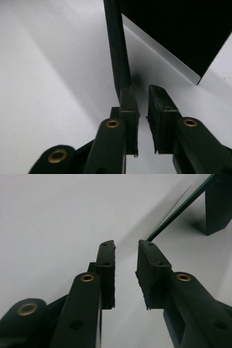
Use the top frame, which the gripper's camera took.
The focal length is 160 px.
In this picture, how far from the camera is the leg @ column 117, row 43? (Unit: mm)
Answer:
I'd say 115 mm.
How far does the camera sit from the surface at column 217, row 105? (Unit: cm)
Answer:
It's roughly 15.8 cm from the lens.
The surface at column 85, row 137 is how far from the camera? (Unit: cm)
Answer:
The surface at column 85, row 137 sits about 16.3 cm away.
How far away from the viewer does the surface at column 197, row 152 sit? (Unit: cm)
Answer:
It's 5.1 cm away.
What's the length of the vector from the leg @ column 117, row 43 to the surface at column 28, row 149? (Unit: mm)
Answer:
Roughly 140 mm in a straight line.
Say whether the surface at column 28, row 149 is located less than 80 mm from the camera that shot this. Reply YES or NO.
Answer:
NO
